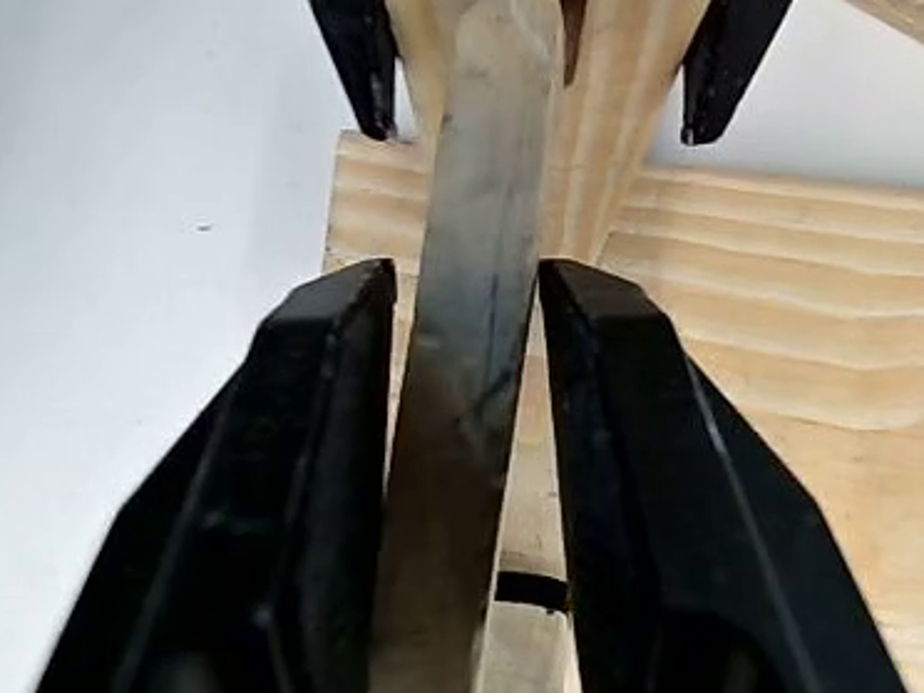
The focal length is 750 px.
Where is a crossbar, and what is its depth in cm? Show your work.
Position in the image: (478, 262)
Opposite edges: (402, 388), (515, 404)
Size in the image = sqrt((515 - 402)^2 + (404 - 388)^2) = 114 px
Physical size ≈ 1.3 cm
Depth = focal length * physical size / size in the image = 750 * 1.3 / 114 = 8.6 cm
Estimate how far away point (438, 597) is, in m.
0.08
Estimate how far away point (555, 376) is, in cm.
8.9
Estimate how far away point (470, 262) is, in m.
0.09
